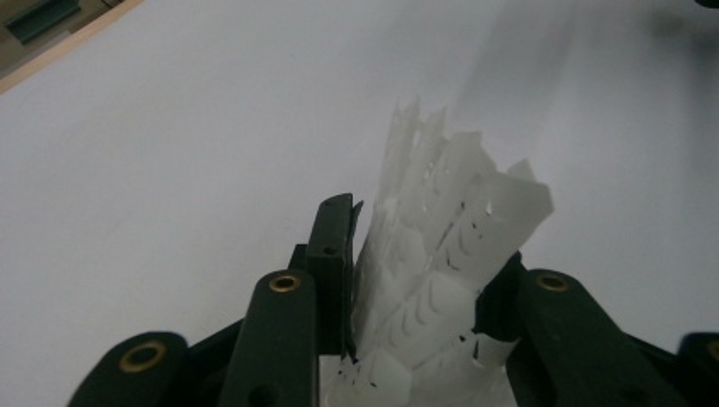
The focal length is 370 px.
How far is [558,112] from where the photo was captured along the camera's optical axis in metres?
0.18

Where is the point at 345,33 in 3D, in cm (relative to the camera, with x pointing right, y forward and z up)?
(-1.1, 25.9, 12.0)

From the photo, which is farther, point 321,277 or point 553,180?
point 553,180

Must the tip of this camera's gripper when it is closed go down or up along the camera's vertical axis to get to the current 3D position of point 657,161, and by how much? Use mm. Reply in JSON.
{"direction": "up", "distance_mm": 25}

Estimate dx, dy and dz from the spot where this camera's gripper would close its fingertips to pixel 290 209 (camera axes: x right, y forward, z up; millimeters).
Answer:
(-42, 60, 4)

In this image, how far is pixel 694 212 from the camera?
0.448 ft

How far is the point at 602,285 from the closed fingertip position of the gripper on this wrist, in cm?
7.9

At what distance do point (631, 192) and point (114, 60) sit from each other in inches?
14.41

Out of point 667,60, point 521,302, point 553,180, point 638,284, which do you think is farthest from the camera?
point 667,60

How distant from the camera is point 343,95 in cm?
21.7

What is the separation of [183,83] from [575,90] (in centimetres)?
24.7

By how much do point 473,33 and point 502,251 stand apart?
0.20 meters

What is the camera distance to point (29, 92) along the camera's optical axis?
0.965 feet

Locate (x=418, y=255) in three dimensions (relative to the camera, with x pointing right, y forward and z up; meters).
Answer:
(0.012, 0.079, -0.011)

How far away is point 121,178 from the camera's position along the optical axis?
8.23 inches

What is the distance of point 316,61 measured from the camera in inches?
9.60

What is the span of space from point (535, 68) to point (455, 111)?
53 mm

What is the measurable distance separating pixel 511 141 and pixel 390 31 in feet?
0.42

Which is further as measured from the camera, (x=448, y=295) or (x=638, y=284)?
(x=638, y=284)

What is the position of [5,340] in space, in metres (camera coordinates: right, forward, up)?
(-0.153, 0.159, -0.059)

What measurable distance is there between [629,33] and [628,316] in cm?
16.8

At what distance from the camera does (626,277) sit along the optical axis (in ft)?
0.42

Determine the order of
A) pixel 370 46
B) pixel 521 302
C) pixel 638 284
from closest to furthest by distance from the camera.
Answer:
1. pixel 521 302
2. pixel 638 284
3. pixel 370 46

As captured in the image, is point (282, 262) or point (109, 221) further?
point (109, 221)

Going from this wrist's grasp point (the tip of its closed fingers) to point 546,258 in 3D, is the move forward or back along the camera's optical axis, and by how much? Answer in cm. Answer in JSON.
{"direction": "forward", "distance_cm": 2.3}

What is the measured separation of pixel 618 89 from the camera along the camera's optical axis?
0.18 metres

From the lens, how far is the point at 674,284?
0.404ft
